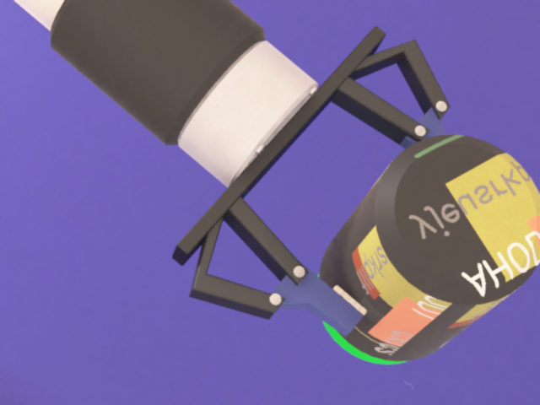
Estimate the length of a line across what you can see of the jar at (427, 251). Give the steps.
Actual span ≈ 6.7 cm
Endpoints: (375, 184), (478, 318)
Span in pixels = sqrt((478 - 375)^2 + (318 - 184)^2) = 169 px
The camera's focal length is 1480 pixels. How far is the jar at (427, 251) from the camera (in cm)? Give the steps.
Distance = focal length * actual span / span in pixels = 1480 * 6.7 / 169 = 58.7 cm
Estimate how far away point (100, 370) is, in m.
0.95
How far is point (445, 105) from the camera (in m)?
0.62
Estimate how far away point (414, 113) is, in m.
0.98
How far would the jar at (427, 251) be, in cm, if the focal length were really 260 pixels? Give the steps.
Distance = focal length * actual span / span in pixels = 260 * 6.7 / 169 = 10.3 cm
